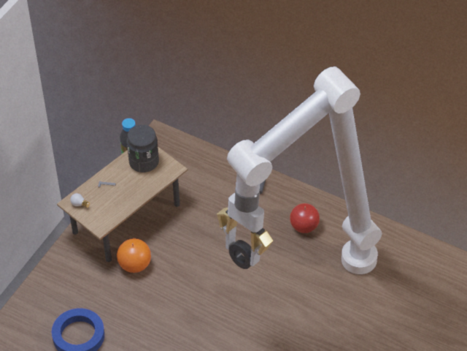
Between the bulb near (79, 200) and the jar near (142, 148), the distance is 18 cm.
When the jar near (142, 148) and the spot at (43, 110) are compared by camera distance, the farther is the spot at (43, 110).
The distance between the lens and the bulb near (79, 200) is 312 cm.
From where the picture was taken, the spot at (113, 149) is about 423 cm away.
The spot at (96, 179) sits 318 cm from the camera.
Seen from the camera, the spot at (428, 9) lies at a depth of 460 cm.
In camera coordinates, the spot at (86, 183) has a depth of 318 cm.
